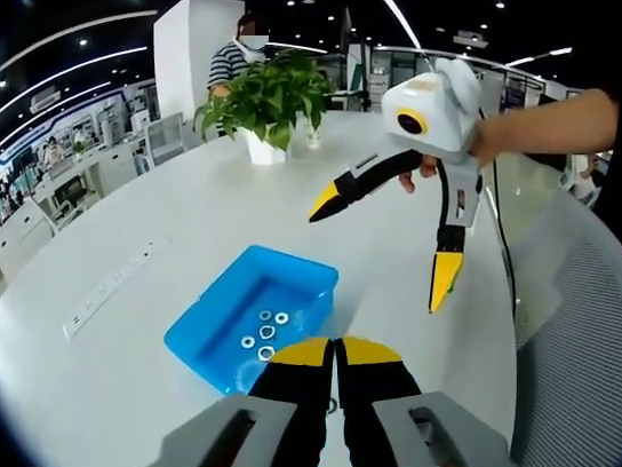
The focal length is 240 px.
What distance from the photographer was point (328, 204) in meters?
0.255

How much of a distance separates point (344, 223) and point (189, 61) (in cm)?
310.4

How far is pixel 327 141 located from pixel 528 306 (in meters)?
0.855

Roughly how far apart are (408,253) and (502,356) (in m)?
0.208

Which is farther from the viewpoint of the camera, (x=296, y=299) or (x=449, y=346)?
(x=296, y=299)

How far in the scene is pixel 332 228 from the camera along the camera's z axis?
412 mm

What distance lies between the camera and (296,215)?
0.455 metres

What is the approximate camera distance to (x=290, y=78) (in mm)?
548

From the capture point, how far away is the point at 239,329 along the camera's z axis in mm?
258

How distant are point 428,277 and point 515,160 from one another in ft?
15.793

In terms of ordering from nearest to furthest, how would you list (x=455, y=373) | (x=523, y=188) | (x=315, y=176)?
(x=455, y=373) < (x=315, y=176) < (x=523, y=188)

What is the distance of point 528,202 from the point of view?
1988mm

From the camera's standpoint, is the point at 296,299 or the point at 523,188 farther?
the point at 523,188

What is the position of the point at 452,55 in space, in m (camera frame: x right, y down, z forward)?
(3.198, -4.193, 3.772)

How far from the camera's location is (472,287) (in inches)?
10.69

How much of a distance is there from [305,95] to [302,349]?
1.978 feet

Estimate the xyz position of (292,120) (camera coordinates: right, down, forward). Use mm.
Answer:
(-54, -296, 588)

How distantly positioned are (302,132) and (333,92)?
491mm

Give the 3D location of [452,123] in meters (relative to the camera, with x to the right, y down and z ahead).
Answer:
(0.103, -0.082, 0.143)

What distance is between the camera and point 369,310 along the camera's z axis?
0.270 metres

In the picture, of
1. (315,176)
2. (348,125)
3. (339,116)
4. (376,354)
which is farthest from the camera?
(339,116)

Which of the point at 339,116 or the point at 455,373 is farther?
the point at 339,116

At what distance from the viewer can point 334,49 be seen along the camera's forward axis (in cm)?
428.1
